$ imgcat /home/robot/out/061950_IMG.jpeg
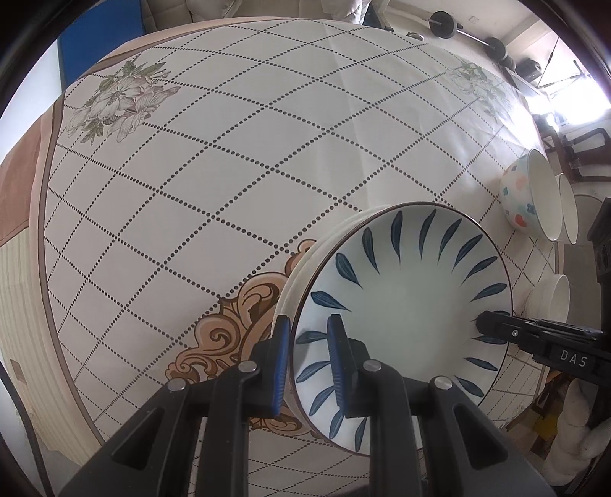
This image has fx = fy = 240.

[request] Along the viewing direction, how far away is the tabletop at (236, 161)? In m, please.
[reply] 0.181 m
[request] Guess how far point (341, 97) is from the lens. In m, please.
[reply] 0.191 m
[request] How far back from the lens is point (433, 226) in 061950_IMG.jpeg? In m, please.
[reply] 0.138 m
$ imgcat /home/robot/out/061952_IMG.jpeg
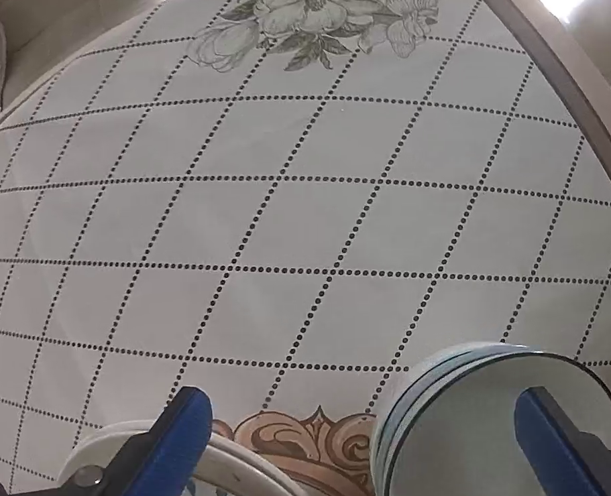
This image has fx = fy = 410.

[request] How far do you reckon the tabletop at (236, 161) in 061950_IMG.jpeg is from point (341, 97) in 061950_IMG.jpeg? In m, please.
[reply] 0.122 m
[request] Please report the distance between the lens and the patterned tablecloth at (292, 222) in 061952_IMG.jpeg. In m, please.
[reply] 0.252 m
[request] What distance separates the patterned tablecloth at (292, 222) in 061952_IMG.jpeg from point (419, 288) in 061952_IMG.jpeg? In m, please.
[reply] 0.088 m
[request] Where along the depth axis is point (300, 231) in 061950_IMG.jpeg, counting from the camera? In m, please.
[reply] 0.189 m
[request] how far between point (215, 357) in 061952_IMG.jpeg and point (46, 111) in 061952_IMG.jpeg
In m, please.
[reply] 0.248 m
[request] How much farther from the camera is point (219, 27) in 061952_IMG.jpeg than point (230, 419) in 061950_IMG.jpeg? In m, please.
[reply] 0.224 m
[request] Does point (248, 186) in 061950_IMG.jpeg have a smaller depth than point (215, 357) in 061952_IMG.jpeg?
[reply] yes
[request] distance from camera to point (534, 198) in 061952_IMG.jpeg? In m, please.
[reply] 0.239 m
